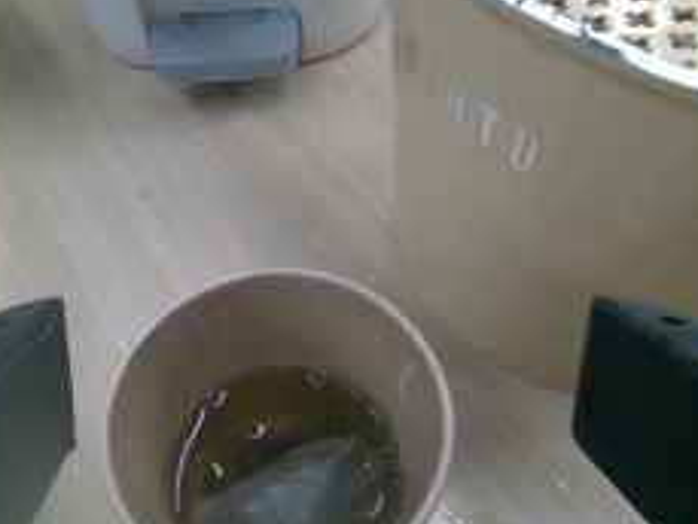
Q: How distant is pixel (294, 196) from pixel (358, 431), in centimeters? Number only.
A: 13.4
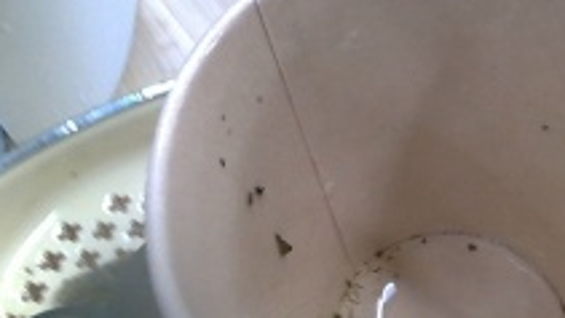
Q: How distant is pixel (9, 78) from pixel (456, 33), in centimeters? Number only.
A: 24.4
